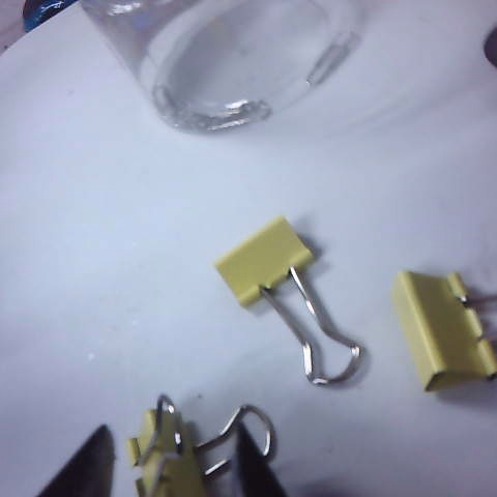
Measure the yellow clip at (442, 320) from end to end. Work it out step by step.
Real span ≈ 2.5 cm
Edge pixels: (427, 276), (463, 381)
Span in pixels = √((463 - 427)² + (381 - 276)²) = 111 px
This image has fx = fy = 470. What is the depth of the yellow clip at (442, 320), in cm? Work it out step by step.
Depth = focal length × real span / span in pixels = 470 × 2.5 / 111 = 10.6 cm
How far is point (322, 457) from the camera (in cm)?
10.9
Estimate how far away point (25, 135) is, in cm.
25.7
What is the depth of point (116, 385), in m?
0.14
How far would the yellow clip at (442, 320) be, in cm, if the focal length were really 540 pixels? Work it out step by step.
Depth = focal length × real span / span in pixels = 540 × 2.5 / 111 = 12.2 cm
